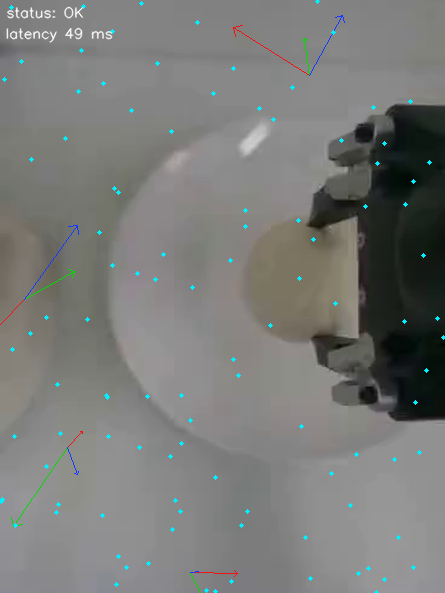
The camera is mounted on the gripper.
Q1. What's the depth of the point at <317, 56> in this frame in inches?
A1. 16.7 inches.

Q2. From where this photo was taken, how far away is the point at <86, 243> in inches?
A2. 14.8 inches.

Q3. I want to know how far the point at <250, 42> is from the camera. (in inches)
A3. 17.0 inches.

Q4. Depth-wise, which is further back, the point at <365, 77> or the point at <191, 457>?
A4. The point at <365, 77>.

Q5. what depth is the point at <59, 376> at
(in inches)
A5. 13.5 inches.

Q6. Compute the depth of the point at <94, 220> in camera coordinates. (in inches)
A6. 15.0 inches.

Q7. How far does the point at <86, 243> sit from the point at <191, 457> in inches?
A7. 8.5 inches.

